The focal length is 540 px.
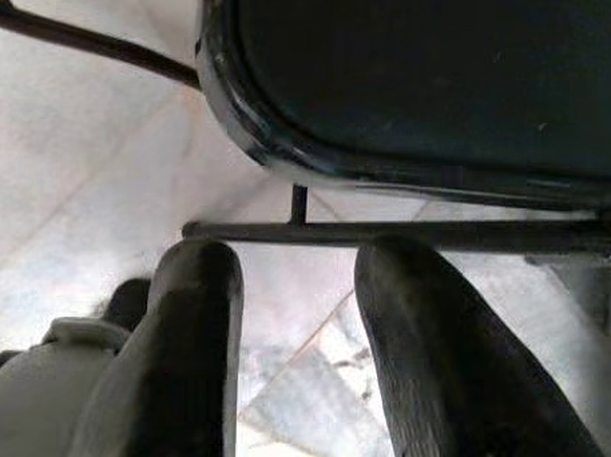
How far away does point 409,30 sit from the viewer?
0.759 feet

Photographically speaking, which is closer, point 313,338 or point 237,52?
point 237,52

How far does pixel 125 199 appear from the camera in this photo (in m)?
0.60

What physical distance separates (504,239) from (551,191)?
8.1cm

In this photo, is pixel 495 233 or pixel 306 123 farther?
pixel 495 233

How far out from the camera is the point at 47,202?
0.58m

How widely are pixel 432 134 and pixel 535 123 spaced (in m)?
0.05

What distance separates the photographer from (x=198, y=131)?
61.2 cm

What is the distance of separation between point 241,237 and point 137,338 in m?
0.45

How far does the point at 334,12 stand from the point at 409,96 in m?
0.05

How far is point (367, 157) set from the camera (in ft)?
0.75

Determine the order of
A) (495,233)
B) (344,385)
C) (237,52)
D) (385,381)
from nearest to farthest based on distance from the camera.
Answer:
1. (385,381)
2. (237,52)
3. (495,233)
4. (344,385)

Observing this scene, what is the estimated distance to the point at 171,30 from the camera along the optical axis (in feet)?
1.98

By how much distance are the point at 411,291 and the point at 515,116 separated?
0.608 feet

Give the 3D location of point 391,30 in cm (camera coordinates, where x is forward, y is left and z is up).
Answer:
(23.0, -3.6, 8.4)

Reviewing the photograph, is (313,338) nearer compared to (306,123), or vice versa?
(306,123)

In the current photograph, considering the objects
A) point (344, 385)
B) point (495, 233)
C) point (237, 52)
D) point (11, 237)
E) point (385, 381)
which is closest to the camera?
point (385, 381)

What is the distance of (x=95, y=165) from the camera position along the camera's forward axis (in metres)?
0.59

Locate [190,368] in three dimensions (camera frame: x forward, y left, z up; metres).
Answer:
(0.062, 0.013, -0.016)

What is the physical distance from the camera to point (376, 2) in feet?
0.75

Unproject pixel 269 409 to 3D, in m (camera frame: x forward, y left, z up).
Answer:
(0.629, 0.043, -0.211)

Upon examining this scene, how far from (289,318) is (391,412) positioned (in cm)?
55.0

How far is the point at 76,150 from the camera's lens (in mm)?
590
